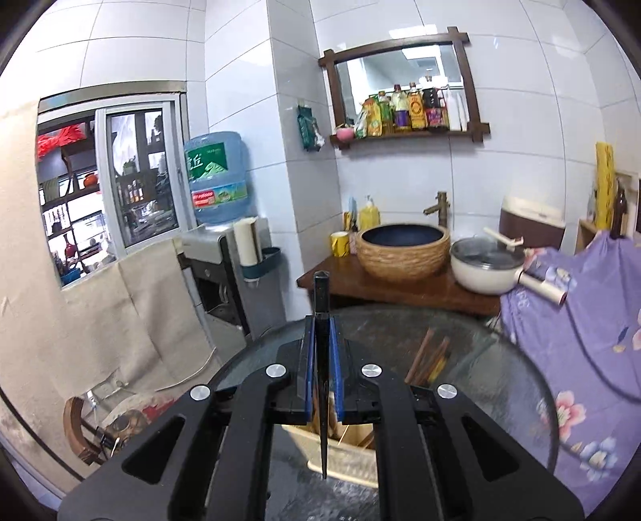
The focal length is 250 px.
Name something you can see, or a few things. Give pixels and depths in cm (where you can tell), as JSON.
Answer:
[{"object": "thin black chopstick", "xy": [321, 297]}, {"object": "cream utensil basket", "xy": [345, 453], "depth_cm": 22.1}, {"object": "round glass table", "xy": [501, 385]}]

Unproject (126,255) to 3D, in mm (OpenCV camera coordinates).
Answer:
(-852, -12, 841)

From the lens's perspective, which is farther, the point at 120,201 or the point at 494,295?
the point at 120,201

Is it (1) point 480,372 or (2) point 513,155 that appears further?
(2) point 513,155

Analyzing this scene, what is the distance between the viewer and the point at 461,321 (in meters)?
0.598

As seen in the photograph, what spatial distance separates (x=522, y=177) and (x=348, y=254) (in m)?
0.939

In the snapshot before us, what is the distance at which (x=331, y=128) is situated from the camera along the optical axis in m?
1.173

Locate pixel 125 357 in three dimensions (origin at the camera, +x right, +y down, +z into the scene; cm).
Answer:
(-89.0, 45.2, 79.9)

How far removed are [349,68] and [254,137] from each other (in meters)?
0.635

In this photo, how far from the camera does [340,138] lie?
1.083 meters

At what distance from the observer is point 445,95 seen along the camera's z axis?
2.499 ft

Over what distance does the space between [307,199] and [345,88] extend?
2.142 ft

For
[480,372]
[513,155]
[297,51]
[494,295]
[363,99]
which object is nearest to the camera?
[480,372]

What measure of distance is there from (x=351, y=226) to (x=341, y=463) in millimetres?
1095

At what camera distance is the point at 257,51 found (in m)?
0.778

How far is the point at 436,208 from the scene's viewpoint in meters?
0.956

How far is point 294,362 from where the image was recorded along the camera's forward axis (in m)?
0.088

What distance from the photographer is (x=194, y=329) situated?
1142mm
